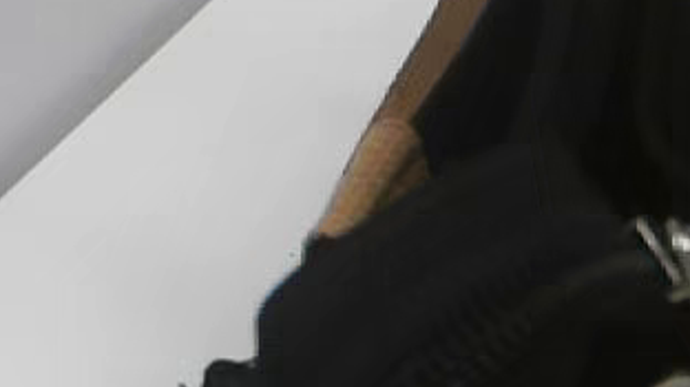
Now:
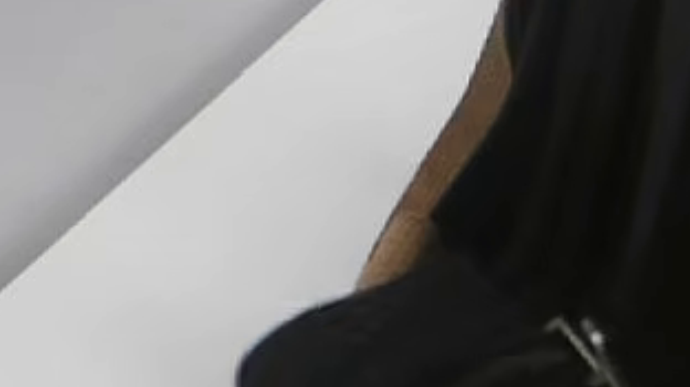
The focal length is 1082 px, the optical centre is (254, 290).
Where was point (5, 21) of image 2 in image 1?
out of view
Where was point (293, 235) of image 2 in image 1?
[253, 177]
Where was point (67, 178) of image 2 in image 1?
[14, 127]
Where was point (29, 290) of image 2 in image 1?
out of view
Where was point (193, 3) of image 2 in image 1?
out of view
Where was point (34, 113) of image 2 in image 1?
out of view
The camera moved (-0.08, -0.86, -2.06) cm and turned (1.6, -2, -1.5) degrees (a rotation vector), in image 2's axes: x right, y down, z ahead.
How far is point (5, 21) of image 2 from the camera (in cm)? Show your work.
In image 1: out of view, so can't triangulate
Depth: about 48.1 cm
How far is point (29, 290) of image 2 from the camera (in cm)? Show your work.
In image 1: out of view, so can't triangulate
Depth: about 44.7 cm
